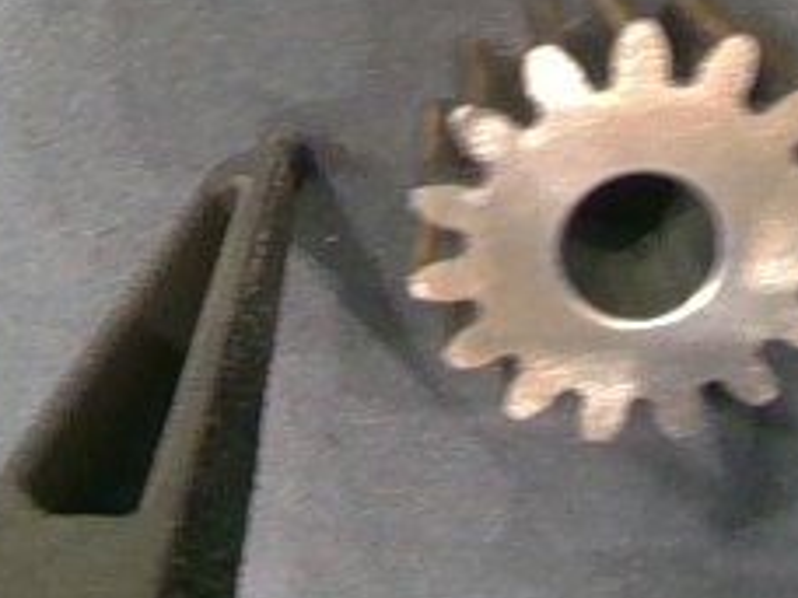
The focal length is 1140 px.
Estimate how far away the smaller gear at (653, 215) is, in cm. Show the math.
Physical size ≈ 3.7 cm
Endpoints: (498, 362), (778, 99)
Size in pixels = √((778 − 498)² + (362 − 99)²) = 384 px
Depth = focal length × physical size ÷ size in pixels = 1140 × 3.7 ÷ 384 = 11.0 cm
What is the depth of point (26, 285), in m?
0.134
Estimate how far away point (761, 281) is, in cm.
10.8
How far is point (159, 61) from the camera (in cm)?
12.3
